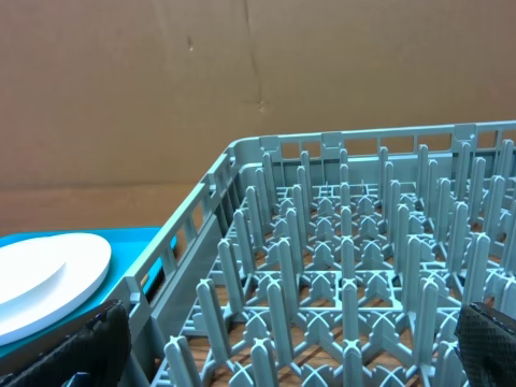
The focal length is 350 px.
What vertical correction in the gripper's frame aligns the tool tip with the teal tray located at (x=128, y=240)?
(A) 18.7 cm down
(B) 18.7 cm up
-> A
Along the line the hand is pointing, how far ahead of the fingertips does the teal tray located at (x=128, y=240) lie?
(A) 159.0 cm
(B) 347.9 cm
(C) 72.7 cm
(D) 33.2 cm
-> D
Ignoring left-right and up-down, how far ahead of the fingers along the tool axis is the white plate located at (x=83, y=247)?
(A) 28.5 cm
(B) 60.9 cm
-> A
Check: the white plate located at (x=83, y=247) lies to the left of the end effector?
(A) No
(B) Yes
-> B
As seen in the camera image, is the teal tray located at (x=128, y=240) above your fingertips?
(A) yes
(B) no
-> A
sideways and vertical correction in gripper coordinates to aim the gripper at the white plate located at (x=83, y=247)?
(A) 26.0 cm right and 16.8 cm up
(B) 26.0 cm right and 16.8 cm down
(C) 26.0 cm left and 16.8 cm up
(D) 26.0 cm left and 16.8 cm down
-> D
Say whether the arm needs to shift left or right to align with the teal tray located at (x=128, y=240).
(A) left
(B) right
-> A
